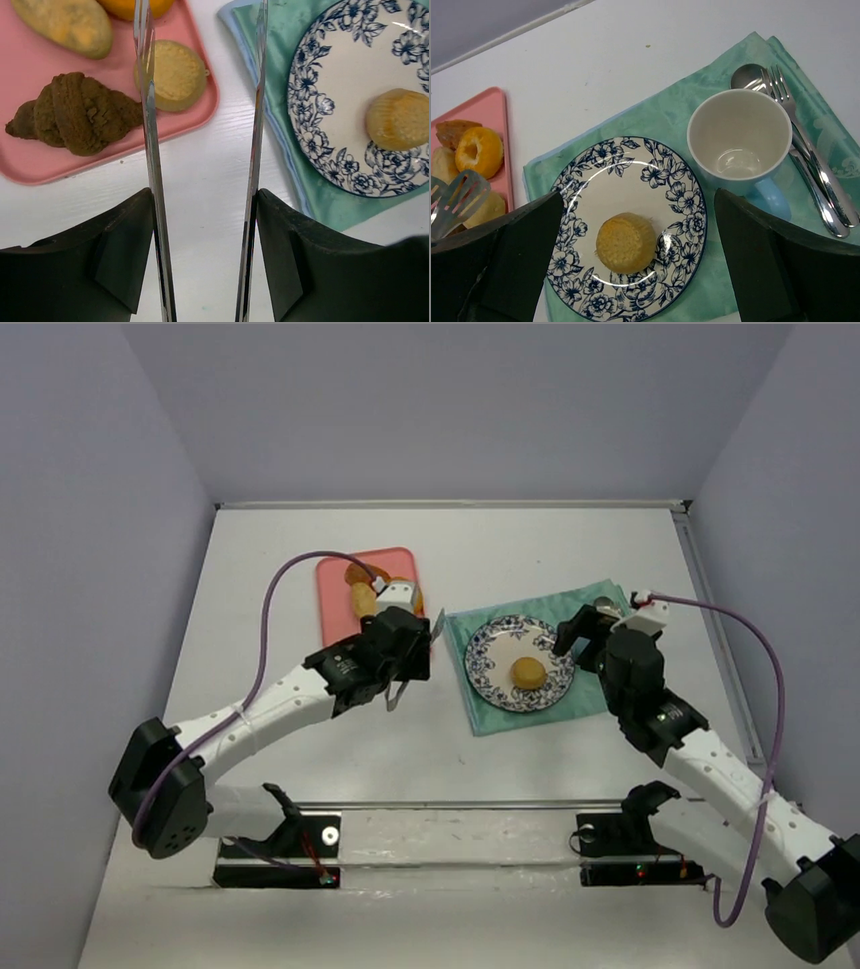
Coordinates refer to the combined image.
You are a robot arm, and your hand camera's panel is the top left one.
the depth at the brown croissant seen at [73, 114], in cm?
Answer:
20.2 centimeters
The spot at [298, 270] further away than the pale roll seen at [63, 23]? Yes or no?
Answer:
No
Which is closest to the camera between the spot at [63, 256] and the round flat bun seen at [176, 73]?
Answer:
The spot at [63, 256]
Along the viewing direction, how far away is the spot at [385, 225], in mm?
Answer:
307 millimeters
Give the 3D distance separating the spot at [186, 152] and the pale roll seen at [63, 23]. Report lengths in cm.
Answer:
14.9 centimeters
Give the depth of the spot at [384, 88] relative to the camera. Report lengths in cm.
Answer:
29.1 centimeters
